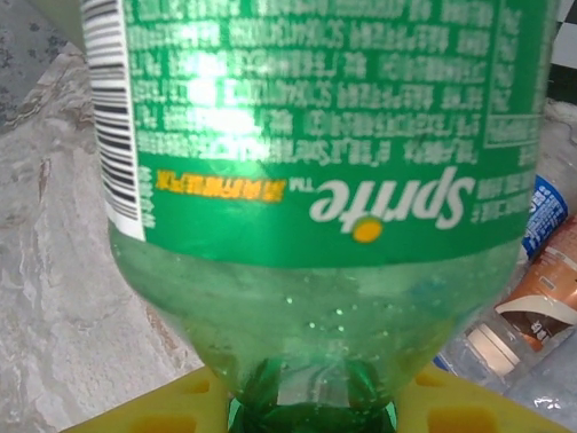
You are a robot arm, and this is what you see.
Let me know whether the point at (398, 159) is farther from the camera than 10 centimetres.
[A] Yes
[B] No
[B]
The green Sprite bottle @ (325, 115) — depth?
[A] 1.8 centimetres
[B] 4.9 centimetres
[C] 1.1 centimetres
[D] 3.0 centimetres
[B]
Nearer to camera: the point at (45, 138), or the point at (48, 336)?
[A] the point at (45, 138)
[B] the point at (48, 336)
[B]
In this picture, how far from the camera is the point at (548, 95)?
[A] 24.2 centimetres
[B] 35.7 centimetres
[B]
